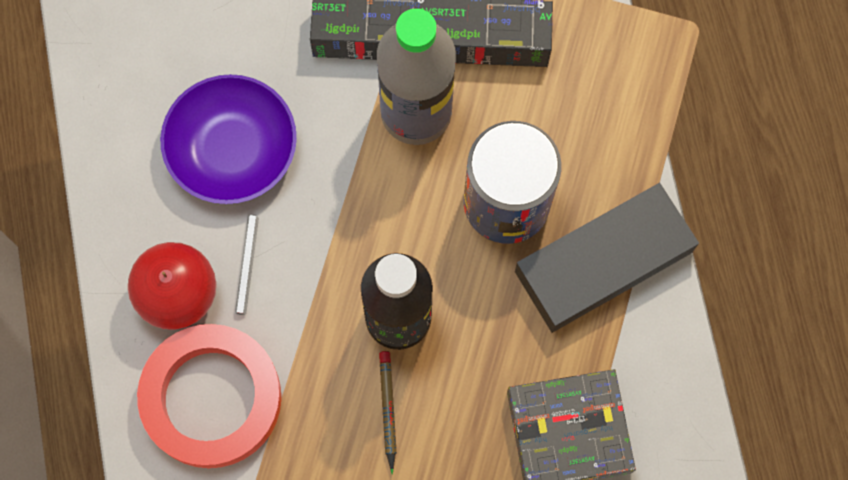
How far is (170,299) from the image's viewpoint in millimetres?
1196

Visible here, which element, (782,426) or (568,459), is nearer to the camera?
(568,459)

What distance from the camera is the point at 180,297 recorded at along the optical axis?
1198mm

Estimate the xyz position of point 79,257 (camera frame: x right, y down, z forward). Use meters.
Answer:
(-0.291, 0.015, 1.269)

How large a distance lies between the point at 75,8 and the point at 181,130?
0.155m

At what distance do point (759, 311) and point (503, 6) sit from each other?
3.519 ft

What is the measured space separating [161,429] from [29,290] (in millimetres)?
1085

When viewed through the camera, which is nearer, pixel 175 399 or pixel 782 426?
pixel 175 399

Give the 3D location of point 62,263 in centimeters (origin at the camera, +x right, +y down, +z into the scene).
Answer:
(-53.7, 3.5, 223.3)

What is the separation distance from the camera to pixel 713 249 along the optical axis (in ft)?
7.361

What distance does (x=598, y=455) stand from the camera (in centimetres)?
119.9

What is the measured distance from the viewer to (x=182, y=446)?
1.203m

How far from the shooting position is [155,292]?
47.08 inches

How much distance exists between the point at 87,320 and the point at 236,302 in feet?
0.411

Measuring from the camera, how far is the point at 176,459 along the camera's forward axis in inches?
47.99

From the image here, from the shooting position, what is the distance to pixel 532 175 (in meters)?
1.173

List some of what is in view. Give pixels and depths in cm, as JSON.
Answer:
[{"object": "box", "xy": [463, 20], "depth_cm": 128.1}, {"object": "pen", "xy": [388, 408], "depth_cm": 122.6}]
